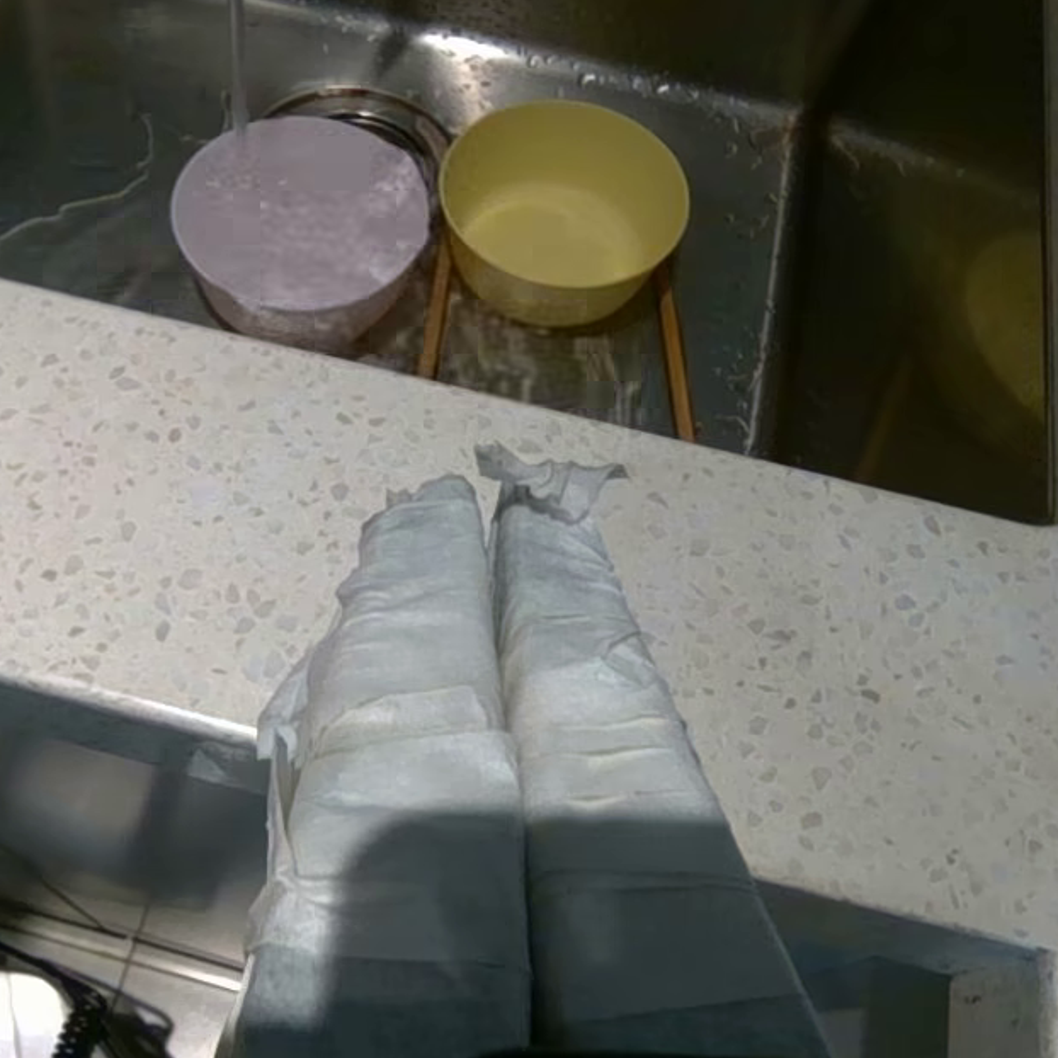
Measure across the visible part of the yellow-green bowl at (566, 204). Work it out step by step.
Actual size ~ 11.8 cm
Opposite edges: (545, 98), (591, 325)
Size in pixels = sqrt((591 - 545)**2 + (325 - 98)**2) = 232 px
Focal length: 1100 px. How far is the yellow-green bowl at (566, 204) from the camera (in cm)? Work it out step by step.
Depth = focal length * actual size / size in pixels = 1100 * 11.8 / 232 = 55.9 cm
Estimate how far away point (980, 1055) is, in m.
0.214
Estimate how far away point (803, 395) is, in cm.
49.8
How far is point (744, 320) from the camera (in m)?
0.543
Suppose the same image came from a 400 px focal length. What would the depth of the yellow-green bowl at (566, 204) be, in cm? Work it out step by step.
Depth = focal length * actual size / size in pixels = 400 * 11.8 / 232 = 20.3 cm
